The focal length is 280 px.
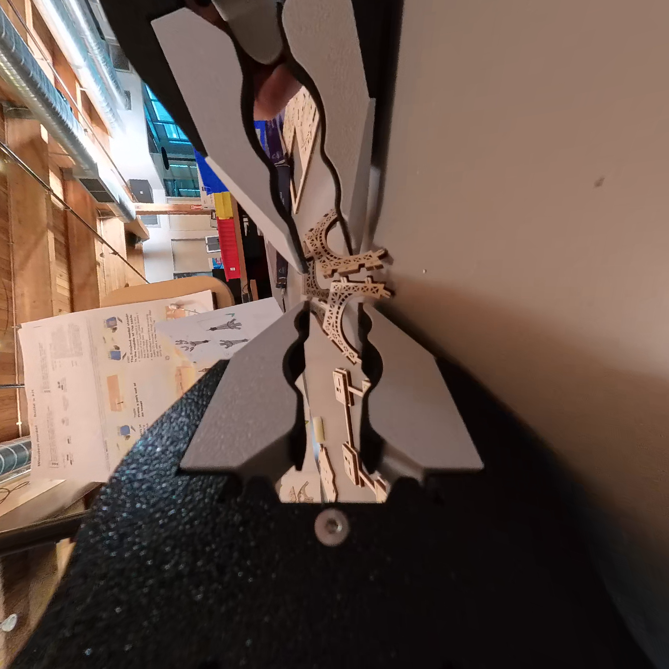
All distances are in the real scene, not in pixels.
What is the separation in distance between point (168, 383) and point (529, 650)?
1.634 feet

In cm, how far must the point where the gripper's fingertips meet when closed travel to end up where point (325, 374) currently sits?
13.4

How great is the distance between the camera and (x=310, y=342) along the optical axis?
31.4 cm

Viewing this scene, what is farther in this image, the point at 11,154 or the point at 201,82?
the point at 11,154

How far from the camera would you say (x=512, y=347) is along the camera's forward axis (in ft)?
0.254

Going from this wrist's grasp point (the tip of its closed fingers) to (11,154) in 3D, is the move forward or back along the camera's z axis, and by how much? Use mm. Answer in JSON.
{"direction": "forward", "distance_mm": 2868}

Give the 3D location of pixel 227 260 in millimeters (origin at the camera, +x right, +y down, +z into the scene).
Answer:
(-715, -490, 1866)

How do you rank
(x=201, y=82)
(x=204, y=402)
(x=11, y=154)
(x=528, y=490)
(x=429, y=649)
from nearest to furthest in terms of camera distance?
(x=429, y=649) → (x=528, y=490) → (x=204, y=402) → (x=201, y=82) → (x=11, y=154)

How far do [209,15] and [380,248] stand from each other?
0.116 metres

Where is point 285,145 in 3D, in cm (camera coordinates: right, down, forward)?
(-5.1, -20.0, 29.7)

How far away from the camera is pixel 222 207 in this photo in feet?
5.997

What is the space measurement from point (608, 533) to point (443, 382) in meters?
0.046

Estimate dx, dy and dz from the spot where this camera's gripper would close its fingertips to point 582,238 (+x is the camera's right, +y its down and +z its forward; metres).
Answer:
(0.052, -0.006, -0.094)

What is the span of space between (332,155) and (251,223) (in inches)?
76.25

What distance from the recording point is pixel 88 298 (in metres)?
4.628

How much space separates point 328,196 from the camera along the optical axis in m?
0.202

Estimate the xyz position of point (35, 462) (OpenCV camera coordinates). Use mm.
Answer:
(-567, 242, 531)

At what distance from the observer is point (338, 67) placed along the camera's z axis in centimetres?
10.6

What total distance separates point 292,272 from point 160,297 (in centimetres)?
23.3

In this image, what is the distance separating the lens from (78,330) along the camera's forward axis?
47.6cm

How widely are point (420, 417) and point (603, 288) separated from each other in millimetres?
48

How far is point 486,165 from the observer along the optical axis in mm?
78

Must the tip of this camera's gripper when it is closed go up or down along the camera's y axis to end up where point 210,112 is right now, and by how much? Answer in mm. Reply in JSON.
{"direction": "up", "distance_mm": 74}

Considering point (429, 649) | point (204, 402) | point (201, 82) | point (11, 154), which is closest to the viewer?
point (429, 649)

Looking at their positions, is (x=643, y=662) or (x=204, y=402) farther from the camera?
(x=204, y=402)

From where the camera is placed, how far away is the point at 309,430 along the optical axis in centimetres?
36.9

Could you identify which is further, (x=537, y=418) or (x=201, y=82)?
(x=201, y=82)
